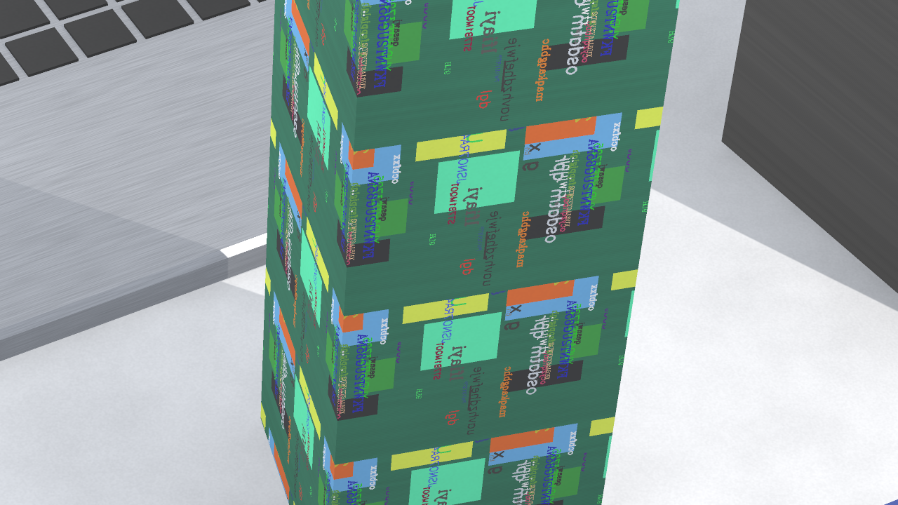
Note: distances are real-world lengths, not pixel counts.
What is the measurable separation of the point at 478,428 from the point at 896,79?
0.171 m

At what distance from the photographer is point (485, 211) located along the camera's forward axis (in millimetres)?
667

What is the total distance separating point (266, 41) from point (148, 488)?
16.9cm

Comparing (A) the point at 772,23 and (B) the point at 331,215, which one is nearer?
(B) the point at 331,215

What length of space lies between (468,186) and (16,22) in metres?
0.269

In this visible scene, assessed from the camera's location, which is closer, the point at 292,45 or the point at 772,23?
the point at 292,45

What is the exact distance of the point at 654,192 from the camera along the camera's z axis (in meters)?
0.873

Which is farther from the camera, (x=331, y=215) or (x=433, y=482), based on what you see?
(x=433, y=482)

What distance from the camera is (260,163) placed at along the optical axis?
33.58 inches

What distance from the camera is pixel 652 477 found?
79.3 cm

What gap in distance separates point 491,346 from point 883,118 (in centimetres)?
17.3

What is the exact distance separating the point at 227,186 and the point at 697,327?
0.451ft

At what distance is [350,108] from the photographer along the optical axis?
63.9cm

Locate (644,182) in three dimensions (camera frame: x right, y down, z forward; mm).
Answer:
(44, -16, 675)

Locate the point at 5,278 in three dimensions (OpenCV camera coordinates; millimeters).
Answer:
(-120, 7, 813)

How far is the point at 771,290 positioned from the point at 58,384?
0.201 metres

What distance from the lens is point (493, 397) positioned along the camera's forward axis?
0.712 metres

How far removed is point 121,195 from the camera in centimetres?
84.0

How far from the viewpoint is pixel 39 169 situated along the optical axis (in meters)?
0.845

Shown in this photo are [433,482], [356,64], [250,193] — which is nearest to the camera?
[356,64]

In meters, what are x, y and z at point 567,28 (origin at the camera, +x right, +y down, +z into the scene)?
(0.025, -0.047, 0.635)

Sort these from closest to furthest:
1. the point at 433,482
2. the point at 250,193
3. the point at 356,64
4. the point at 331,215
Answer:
the point at 356,64
the point at 331,215
the point at 433,482
the point at 250,193

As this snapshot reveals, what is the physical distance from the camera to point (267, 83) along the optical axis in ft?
2.880
